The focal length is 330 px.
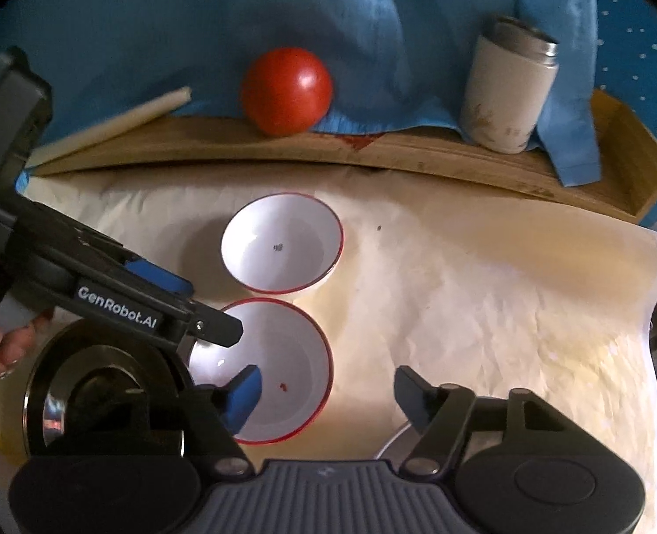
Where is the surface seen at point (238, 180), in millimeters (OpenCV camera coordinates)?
(-85, -83, 294)

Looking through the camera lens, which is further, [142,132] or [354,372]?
[142,132]

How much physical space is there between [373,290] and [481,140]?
0.153 metres

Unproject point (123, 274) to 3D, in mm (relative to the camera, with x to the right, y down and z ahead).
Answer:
(-82, 2, 112)

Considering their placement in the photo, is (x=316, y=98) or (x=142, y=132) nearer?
(x=316, y=98)

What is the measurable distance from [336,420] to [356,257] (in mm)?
124

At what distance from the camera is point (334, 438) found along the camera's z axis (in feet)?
0.594

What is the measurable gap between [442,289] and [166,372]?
202 mm

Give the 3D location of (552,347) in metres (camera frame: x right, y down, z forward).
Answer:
(0.178, 0.060, 0.208)

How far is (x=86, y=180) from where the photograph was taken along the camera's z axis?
305 millimetres

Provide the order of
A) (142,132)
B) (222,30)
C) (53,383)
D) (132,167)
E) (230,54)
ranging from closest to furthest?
1. (53,383)
2. (222,30)
3. (230,54)
4. (142,132)
5. (132,167)

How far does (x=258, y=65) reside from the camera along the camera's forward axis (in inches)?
7.93

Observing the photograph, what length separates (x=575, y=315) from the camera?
22.2 centimetres

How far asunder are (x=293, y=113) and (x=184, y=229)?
0.143 meters

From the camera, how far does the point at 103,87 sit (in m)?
0.245

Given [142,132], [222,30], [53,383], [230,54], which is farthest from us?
[142,132]

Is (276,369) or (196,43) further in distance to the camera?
(196,43)

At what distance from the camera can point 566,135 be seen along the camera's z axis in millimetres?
219

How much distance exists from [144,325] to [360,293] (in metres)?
0.156

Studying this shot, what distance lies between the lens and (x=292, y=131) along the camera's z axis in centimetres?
23.3

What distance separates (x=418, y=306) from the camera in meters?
0.231

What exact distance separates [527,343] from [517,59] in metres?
0.210

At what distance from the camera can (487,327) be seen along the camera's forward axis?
220 mm
